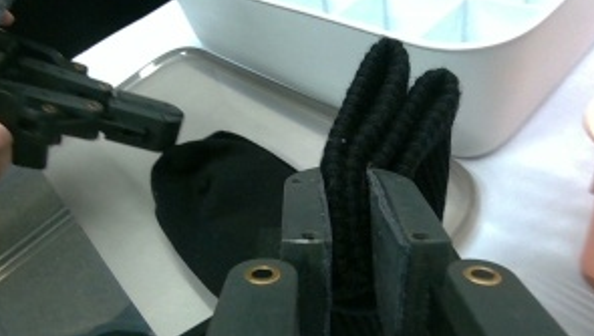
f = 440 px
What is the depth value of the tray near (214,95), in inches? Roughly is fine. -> 14 in
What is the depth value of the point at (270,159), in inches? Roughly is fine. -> 10 in
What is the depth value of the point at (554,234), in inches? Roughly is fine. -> 8 in
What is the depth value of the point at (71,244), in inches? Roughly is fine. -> 11 in
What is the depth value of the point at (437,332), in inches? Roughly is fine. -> 3 in
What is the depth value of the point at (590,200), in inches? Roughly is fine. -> 8 in
